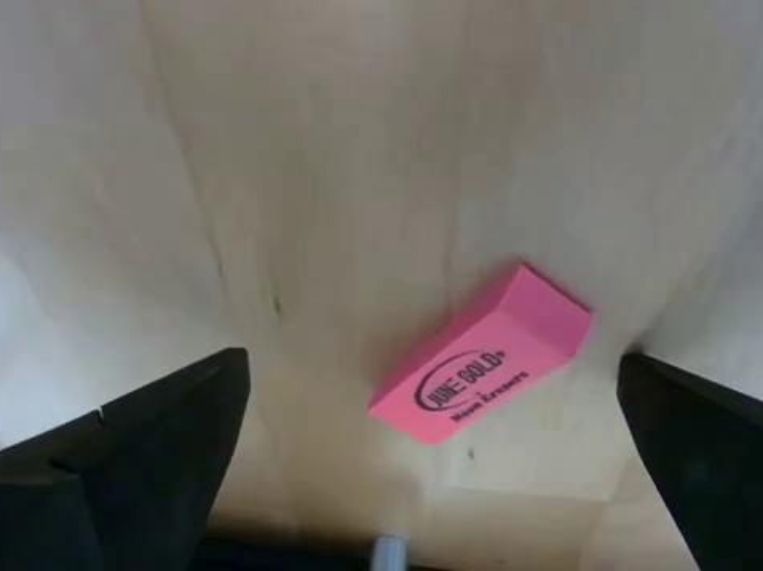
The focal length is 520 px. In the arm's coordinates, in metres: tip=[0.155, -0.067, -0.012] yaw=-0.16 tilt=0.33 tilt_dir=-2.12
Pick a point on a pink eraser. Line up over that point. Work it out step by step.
Pink eraser: pixel (481, 367)
Where the gripper would land: (437, 379)
Error right in the picture ≈ 0.008 m
Error up in the picture ≈ 0.005 m
Picture right, in the arm's axes = (cos(yaw), sin(yaw)) = (cos(-0.16), sin(-0.16)) = (0.987, -0.159)
Picture up, in the arm's axes = (-sin(yaw), cos(yaw)) = (0.159, 0.987)
Move = error right × picture right + error up × picture up = 0.008 × (0.987, -0.159) + 0.005 × (0.159, 0.987) = (0.009, 0.004) m
New position = tip + move = (0.155, -0.067) + (0.009, 0.004) = (0.164, -0.063) m
Distance to move = √(0.009² + 0.004²) = 0.010 m
Lined up to begin with (within 0.02 m)? 0.010 < 0.02, so yes
